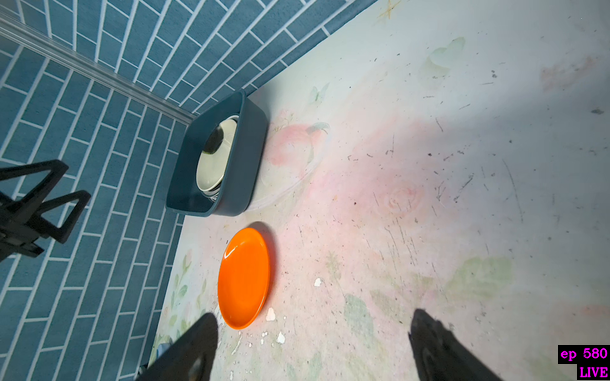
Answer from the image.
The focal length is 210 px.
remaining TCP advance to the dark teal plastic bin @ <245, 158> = 33cm
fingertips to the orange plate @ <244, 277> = 32cm
